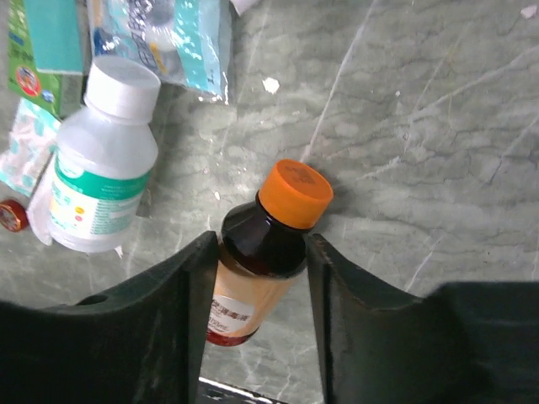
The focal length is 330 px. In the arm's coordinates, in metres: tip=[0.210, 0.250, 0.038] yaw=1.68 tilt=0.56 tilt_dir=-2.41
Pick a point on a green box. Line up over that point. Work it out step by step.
Green box: at (55, 92)
Spot straight below the gripper: (268, 237)
Error right in the image ≈ -0.120 m
Error up in the image ≈ 0.057 m
Image right, in the arm's axes = (cos(yaw), sin(yaw)) = (cos(1.68), sin(1.68)) = (-0.109, 0.994)
Image up, in the arm's axes = (-sin(yaw), cos(yaw)) = (-0.994, -0.109)
Move = error right × image right + error up × image up = -0.120 × (-0.109, 0.994) + 0.057 × (-0.994, -0.109) = (-0.044, -0.125) m
Goal = tip + move = (0.210, 0.250) + (-0.044, -0.125) = (0.166, 0.125) m
Distance to move = √((-0.044)² + (-0.125)²) = 0.133 m
Already lined up (within 0.02 m)? 0.133 ≥ 0.02, so no
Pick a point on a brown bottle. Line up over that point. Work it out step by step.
Brown bottle: at (264, 231)
Spot straight below the gripper: (268, 237)
Error right in the image ≈ 0.002 m
Error up in the image ≈ 0.009 m
Image right, in the arm's axes = (cos(yaw), sin(yaw)) = (cos(1.68), sin(1.68)) = (-0.109, 0.994)
Image up, in the arm's axes = (-sin(yaw), cos(yaw)) = (-0.994, -0.109)
Move = error right × image right + error up × image up = 0.002 × (-0.109, 0.994) + 0.009 × (-0.994, -0.109) = (-0.009, 0.001) m
Goal = tip + move = (0.210, 0.250) + (-0.009, 0.001) = (0.201, 0.251) m
Distance to move = √((-0.009)² + 0.001²) = 0.009 m
Already lined up (within 0.02 m)? 0.009 < 0.02, so yes
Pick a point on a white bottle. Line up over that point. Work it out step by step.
White bottle: at (107, 146)
Spot straight below the gripper: (268, 237)
Error right in the image ≈ -0.074 m
Error up in the image ≈ 0.037 m
Image right, in the arm's axes = (cos(yaw), sin(yaw)) = (cos(1.68), sin(1.68)) = (-0.109, 0.994)
Image up, in the arm's axes = (-sin(yaw), cos(yaw)) = (-0.994, -0.109)
Move = error right × image right + error up × image up = -0.074 × (-0.109, 0.994) + 0.037 × (-0.994, -0.109) = (-0.029, -0.078) m
Goal = tip + move = (0.210, 0.250) + (-0.029, -0.078) = (0.181, 0.172) m
Distance to move = √((-0.029)² + (-0.078)²) = 0.083 m
Already lined up (within 0.02 m)? 0.083 ≥ 0.02, so no
